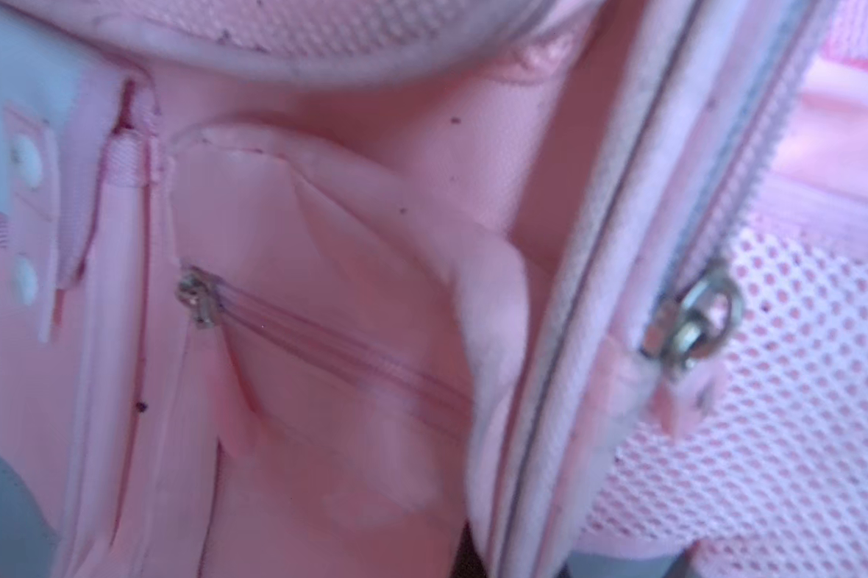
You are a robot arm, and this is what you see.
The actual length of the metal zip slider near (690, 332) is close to 14 mm.
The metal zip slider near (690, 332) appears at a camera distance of 65 mm.
